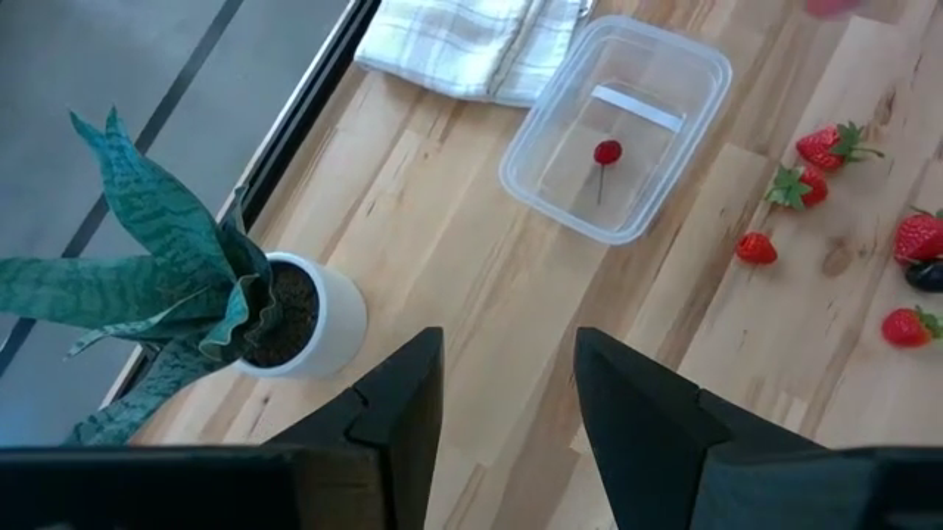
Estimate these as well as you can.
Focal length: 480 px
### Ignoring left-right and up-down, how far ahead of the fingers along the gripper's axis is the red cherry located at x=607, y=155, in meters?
0.311 meters

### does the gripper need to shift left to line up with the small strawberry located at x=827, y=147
No

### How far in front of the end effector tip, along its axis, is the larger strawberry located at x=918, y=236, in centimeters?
22.2 centimeters

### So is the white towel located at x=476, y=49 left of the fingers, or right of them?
Left

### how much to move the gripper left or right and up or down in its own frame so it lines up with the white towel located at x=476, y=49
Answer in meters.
0.010 meters to the left / 0.096 meters up

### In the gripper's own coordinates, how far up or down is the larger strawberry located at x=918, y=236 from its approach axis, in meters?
0.036 meters down

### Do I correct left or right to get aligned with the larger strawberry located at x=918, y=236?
Right

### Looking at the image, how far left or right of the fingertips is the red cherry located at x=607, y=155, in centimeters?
10.0 centimeters to the right

